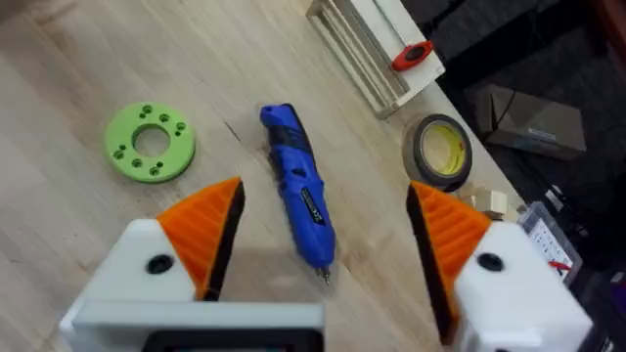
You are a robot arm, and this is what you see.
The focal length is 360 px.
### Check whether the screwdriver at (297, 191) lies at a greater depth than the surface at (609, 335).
No

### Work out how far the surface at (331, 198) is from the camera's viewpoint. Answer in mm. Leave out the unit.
473

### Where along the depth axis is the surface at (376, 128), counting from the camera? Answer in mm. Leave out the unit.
518

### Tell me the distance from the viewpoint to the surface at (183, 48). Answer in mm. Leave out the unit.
435

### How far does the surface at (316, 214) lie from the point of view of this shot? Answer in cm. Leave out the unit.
41.3

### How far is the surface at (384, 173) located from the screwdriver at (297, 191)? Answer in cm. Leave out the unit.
15.4

